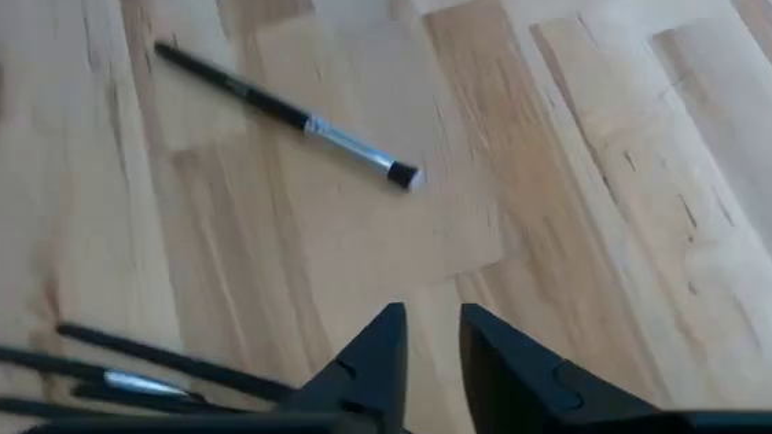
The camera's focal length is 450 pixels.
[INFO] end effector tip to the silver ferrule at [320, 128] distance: 4 inches
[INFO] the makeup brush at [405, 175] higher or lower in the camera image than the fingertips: higher
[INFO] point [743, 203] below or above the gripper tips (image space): above
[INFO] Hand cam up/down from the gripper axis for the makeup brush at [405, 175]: up
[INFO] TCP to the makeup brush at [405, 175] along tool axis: 3 inches
